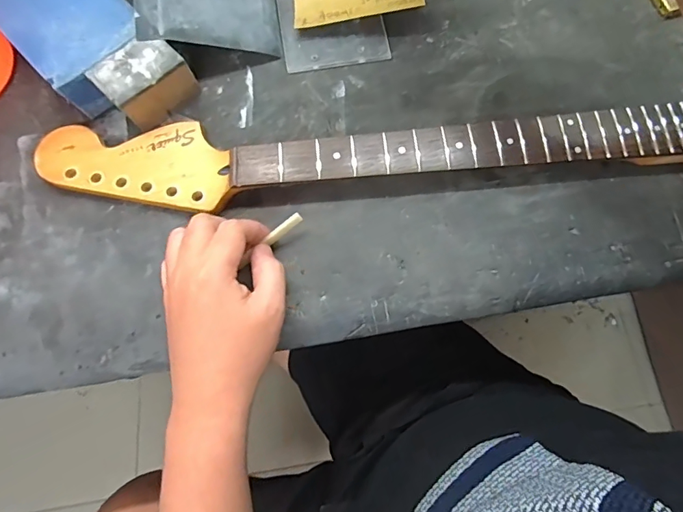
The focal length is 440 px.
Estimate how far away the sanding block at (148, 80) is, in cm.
42.9
